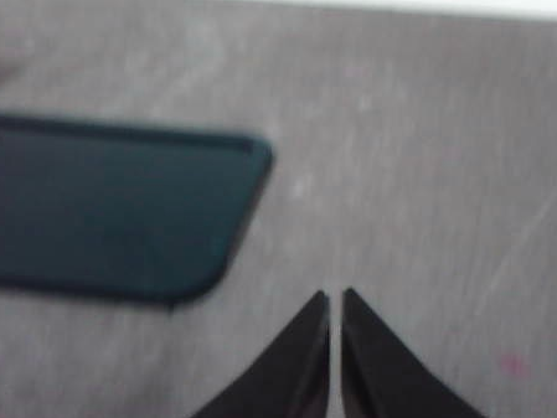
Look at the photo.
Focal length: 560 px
Not the pixel distance, the real one: how far is the surface at (416, 223) from the surface at (429, 184)? Roughly is fine. Write numbers in words.
=> Two inches
How far off is the surface at (211, 279) from the surface at (450, 44)? Roughly is fine. Write numbers in words.
=> Sixteen inches
So how far is the surface at (307, 196) from the surface at (514, 22)? Roughly is fine. Write numbers in words.
=> Sixteen inches
Work out which of the surface at (211, 279) and the surface at (429, 184) is closer to the camera.
=> The surface at (211, 279)
From where this photo was taken, how far away is the surface at (514, 22)? Roughly is fine. Write numbers in words.
=> Twenty-four inches
Check the photo: how much farther is the surface at (450, 44) than the surface at (194, 282)? Roughly is fine. Write numbers in words.
=> Eleven inches
How far is the surface at (416, 223) from me, looking through this camera? Roughly is fine. Write numbers in words.
=> Thirteen inches
Give me the depth of the surface at (307, 196). Roughly is fine. Write numbers in words.
=> Fourteen inches
